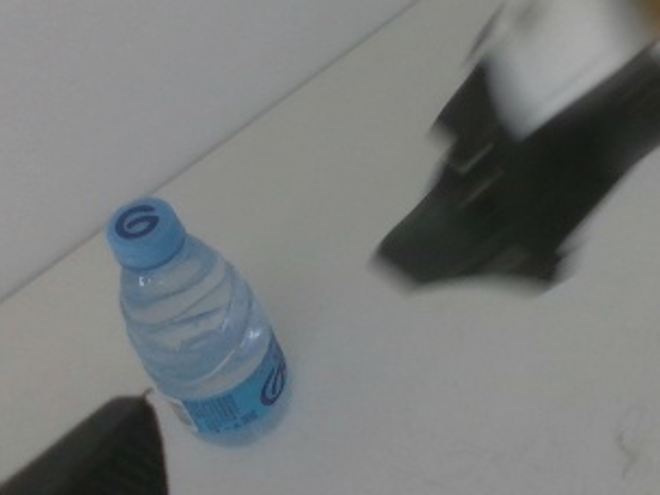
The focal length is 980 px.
The distance between the lens and the bottle at pixel [201, 328] is 0.483 m.
The distance between the lens and pixel [336, 64] is 0.750 m.
The distance between the lens and pixel [29, 55] is 0.599 m.
The distance between the lens and pixel [521, 406] is 0.537 m.
The distance between the lens and pixel [417, 317] is 0.591 m.
The distance between the lens and pixel [401, 459] is 0.537 m.
Pixel [469, 258] has a depth from the camera of 0.316 m.
